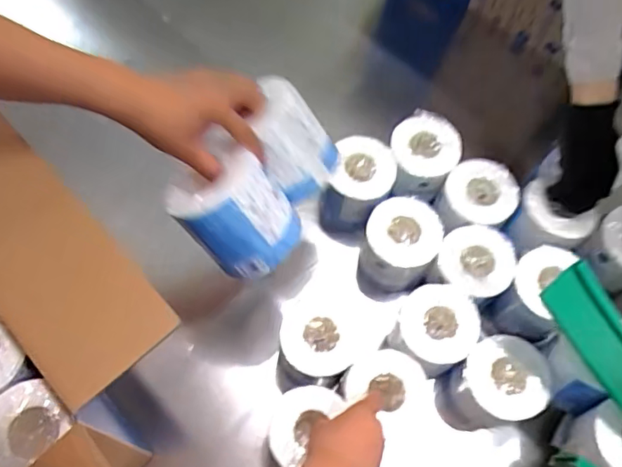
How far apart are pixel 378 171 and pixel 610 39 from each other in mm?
316

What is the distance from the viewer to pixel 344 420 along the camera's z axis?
558 millimetres

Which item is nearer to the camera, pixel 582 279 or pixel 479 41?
pixel 582 279

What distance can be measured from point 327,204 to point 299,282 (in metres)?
0.12

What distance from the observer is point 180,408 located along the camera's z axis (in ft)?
2.43

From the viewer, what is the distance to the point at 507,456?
73.5 cm

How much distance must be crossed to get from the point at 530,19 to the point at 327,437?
0.80 m

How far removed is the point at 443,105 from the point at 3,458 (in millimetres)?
849

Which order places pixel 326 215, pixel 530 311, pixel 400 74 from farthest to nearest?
pixel 400 74
pixel 326 215
pixel 530 311

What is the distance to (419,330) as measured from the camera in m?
0.68

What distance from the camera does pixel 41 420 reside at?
19.90 inches

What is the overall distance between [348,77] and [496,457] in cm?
78.1

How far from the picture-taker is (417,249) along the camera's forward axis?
717 millimetres

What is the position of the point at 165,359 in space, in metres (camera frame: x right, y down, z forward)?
(-0.199, 0.171, 0.756)

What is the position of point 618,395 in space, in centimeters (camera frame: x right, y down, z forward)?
(32.1, 16.9, 57.8)

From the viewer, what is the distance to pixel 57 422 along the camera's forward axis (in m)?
0.50

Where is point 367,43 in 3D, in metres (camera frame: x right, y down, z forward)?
(0.105, -0.353, 1.033)

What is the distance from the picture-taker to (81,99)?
48.8 centimetres

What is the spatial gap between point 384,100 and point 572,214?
0.50m

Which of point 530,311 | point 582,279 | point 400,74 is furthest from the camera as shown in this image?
point 400,74

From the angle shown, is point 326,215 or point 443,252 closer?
point 443,252

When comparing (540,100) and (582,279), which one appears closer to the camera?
(582,279)

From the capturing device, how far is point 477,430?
743 millimetres
